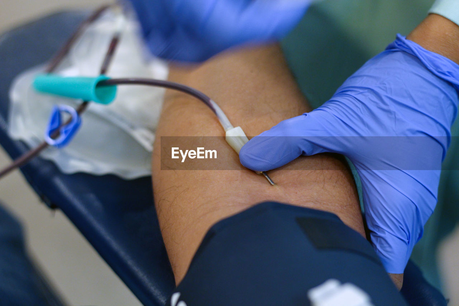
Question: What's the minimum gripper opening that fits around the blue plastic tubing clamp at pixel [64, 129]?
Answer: 2 cm

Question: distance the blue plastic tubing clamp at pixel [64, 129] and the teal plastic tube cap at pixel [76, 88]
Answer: 3 cm

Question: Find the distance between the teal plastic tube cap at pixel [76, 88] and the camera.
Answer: 29 cm

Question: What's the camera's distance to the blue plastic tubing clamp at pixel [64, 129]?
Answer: 31 cm

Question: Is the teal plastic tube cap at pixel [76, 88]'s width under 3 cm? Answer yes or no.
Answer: yes

